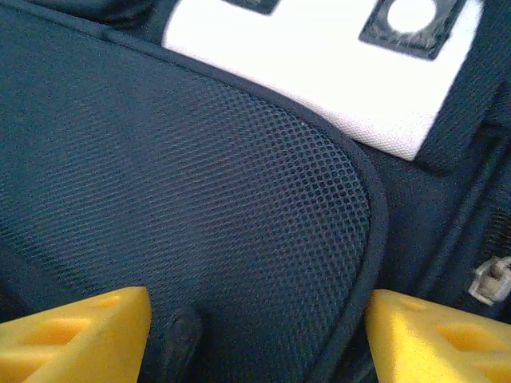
**Question:** If the metal zip slider stays put and the pocket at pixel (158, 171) is nudged so they touch, which way is the pocket nudged, right or left, as the camera sees it?
**Answer:** Right.

**Question:** In this frame rotated by 180 degrees, is the metal zip slider to the right or left of the pocket?
**Answer:** Left.

**Question:** Rotating the picture 90 degrees counterclockwise, which would sit farther right, the pocket or the metal zip slider?
**Answer:** The metal zip slider.

**Question:** Scanning this photo from bottom to top, which do you reach first, the metal zip slider or the pocket?
**Answer:** The metal zip slider.

